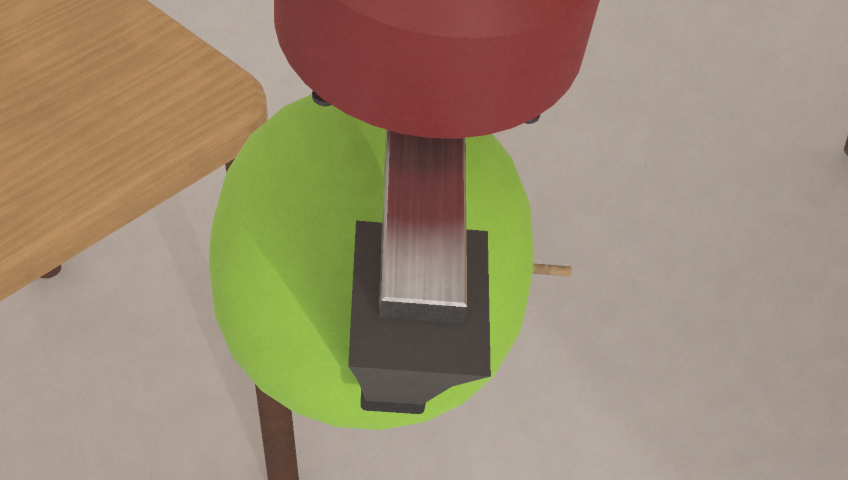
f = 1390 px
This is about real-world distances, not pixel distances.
d(the spot at pixel x=560, y=271, the spot at pixel x=351, y=129): 6.7 cm
d(the spot at pixel x=328, y=243, the spot at pixel x=709, y=269): 121.6 cm
d(the spot at pixel x=292, y=87, the spot at pixel x=508, y=142): 27.2 cm
